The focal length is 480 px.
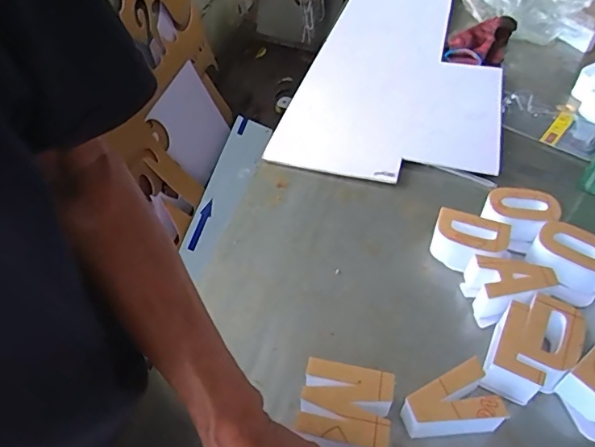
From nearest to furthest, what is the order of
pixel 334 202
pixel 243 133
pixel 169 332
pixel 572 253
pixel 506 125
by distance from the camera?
pixel 169 332 → pixel 572 253 → pixel 334 202 → pixel 506 125 → pixel 243 133

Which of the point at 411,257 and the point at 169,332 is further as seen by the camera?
the point at 411,257

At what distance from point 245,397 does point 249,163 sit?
60.74 inches

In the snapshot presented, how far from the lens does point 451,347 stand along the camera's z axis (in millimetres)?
522

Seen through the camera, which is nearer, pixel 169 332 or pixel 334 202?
pixel 169 332

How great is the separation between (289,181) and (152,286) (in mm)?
373

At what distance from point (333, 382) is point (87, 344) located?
234 mm

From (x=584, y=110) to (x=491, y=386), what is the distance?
54.9cm

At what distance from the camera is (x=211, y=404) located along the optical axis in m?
0.337

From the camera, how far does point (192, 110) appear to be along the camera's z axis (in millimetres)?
1835

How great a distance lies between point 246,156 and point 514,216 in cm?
137.2

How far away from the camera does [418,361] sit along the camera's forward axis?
20.19 inches

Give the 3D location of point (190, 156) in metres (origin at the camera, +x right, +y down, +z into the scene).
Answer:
(-0.423, -0.263, 1.883)

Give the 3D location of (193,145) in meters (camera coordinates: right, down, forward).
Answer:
(-0.412, -0.307, 1.876)

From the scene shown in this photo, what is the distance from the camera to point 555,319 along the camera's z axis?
0.498m

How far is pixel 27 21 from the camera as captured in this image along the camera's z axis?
0.754 ft

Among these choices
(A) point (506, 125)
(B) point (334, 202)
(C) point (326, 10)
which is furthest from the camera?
(C) point (326, 10)

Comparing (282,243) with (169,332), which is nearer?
(169,332)

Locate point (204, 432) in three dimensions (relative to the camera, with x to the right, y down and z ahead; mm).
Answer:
(-66, 147, 335)

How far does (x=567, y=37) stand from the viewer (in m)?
0.934

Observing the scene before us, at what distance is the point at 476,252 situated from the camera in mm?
543

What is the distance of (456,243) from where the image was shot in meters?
0.552

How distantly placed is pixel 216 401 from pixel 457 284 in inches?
13.73
